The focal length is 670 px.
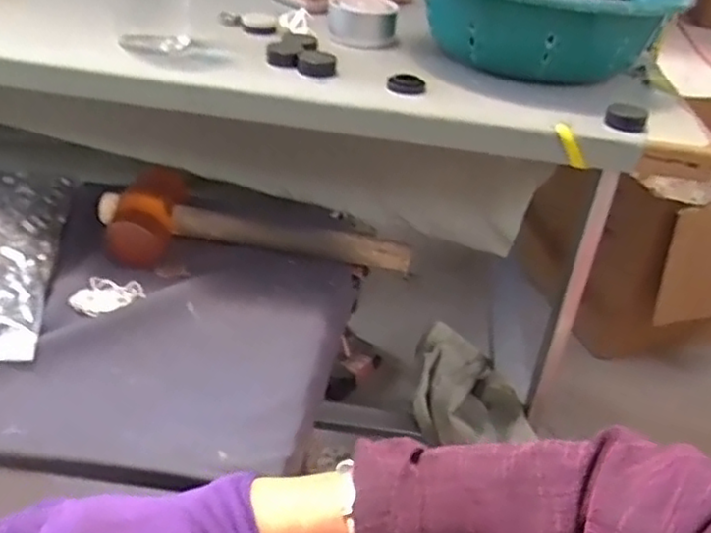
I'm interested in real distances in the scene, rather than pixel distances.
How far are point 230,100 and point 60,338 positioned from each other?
0.233m

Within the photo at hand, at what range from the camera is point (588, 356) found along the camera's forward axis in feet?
4.442

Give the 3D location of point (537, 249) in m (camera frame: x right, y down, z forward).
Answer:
(0.390, -0.034, 1.425)

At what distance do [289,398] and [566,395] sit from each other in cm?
86.7

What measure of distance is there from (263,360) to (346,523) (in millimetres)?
229

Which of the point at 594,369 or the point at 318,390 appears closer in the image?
the point at 318,390

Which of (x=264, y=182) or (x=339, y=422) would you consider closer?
(x=264, y=182)

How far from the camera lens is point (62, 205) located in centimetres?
68.5

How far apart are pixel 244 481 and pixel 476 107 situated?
0.349 metres

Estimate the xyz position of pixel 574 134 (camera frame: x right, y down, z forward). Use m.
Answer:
(0.172, -0.102, 0.525)

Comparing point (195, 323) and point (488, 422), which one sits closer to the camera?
point (195, 323)

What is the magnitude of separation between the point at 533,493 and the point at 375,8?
503mm

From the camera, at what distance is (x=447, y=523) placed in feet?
1.162

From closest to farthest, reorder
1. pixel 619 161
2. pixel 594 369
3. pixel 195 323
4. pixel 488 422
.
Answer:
pixel 619 161 < pixel 195 323 < pixel 488 422 < pixel 594 369

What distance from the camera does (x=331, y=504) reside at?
37.0 centimetres

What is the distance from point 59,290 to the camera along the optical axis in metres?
0.609

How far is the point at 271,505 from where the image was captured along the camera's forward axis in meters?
0.373

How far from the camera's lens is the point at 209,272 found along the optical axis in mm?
644

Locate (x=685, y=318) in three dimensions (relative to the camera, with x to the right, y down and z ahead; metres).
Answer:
(0.637, 0.101, 1.264)

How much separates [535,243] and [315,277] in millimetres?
869

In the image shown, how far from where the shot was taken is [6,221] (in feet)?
2.047

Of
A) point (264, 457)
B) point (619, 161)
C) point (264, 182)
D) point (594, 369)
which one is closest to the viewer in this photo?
point (264, 457)

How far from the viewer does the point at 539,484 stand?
35.0cm
